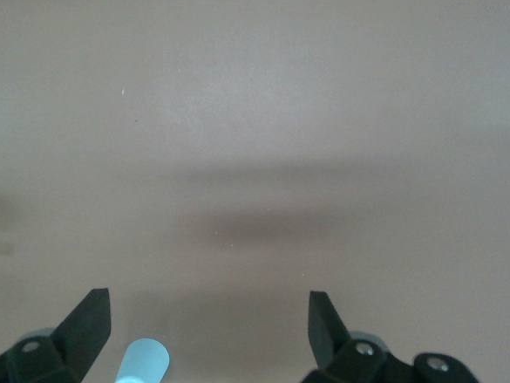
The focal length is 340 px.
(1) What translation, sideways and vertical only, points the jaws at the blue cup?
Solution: 129 millimeters to the left, 269 millimeters down
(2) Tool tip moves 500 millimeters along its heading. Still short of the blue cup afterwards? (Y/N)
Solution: N
